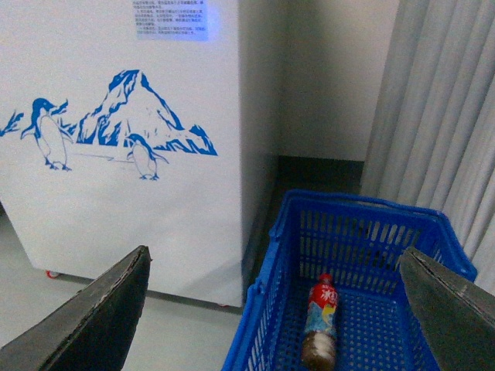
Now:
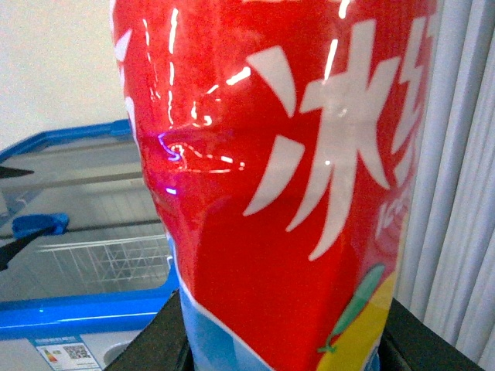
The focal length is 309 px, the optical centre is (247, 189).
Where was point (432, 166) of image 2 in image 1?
out of view
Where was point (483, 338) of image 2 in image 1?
out of view
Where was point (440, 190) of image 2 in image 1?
out of view
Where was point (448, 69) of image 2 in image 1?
out of view
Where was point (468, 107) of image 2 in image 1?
out of view
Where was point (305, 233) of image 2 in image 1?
out of view
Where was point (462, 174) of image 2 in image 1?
out of view
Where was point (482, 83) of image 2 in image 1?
out of view
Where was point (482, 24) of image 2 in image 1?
out of view
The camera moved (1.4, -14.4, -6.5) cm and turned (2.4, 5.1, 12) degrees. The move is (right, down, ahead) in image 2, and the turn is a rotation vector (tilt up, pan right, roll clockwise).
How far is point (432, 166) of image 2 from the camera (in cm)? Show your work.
Match in image 1: out of view, so can't triangulate
Depth by eye ≈ 44.1 cm
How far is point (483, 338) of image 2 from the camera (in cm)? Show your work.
Match in image 1: out of view, so can't triangulate
Depth by eye ≈ 43.3 cm
